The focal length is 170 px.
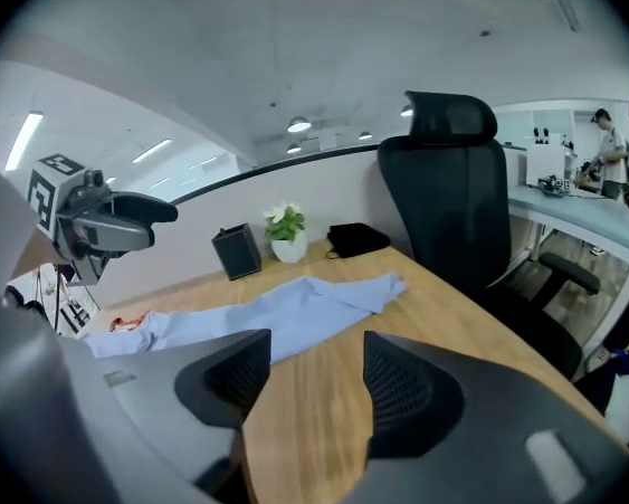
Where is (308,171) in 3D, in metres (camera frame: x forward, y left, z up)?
(0.438, 0.016, 0.222)

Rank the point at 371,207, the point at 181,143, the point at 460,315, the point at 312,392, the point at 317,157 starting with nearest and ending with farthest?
1. the point at 312,392
2. the point at 460,315
3. the point at 317,157
4. the point at 371,207
5. the point at 181,143

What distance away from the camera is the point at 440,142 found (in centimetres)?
35.0

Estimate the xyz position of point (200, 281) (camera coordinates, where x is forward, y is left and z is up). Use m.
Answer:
(0.451, 0.343, -0.088)

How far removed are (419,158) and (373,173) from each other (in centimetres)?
14.0

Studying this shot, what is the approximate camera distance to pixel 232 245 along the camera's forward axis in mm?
381

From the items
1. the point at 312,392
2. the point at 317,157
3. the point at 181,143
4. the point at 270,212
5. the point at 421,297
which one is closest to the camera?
the point at 312,392

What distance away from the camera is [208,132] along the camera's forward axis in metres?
2.075

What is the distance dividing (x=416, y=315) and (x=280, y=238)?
0.307 meters

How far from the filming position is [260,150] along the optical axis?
5.548 meters

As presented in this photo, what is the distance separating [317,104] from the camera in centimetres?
389.4

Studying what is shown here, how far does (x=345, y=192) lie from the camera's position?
1.567 feet

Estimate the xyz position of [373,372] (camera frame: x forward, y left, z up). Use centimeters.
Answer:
(7.7, -3.2, -6.5)

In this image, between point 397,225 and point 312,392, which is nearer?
point 312,392

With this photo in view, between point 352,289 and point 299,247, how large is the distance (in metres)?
0.203

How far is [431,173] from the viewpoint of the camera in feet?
1.237

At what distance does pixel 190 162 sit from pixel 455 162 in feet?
18.531

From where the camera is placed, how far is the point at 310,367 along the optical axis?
0.546 feet

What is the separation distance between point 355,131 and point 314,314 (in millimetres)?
7228

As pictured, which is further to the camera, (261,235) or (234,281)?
(261,235)

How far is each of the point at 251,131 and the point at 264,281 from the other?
5779 millimetres

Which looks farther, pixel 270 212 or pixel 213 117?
pixel 213 117

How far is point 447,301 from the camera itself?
0.190m
